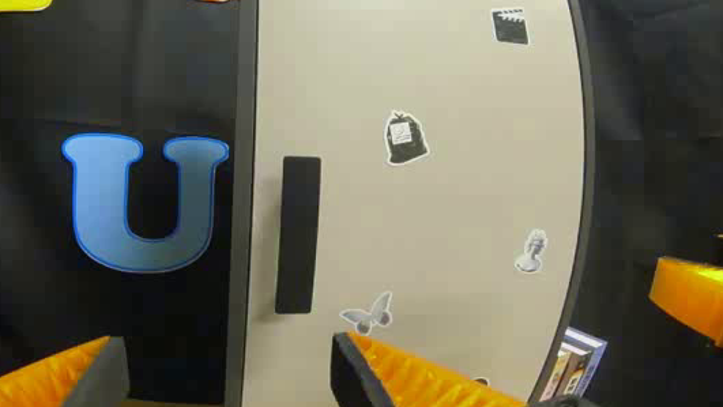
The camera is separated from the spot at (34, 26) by 23in.
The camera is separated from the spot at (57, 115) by 25in.
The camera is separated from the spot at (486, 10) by 16in.
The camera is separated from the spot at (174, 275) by 29in.
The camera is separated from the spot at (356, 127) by 15in.
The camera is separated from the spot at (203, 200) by 29in.
